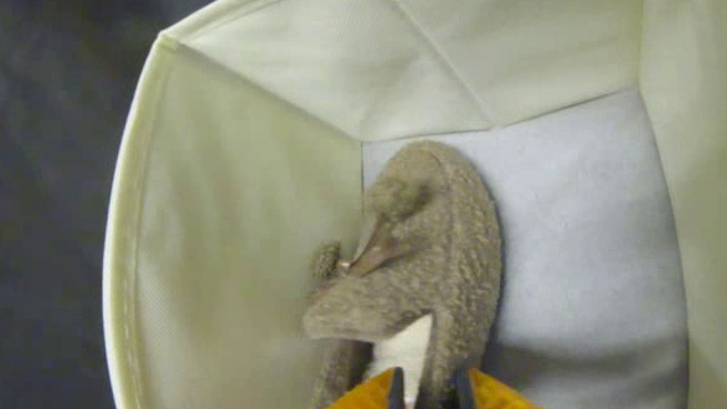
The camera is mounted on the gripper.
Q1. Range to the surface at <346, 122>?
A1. 229 mm.

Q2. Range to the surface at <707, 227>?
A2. 114 mm.

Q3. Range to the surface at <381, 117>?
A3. 220 mm.

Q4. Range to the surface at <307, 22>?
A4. 135 mm.

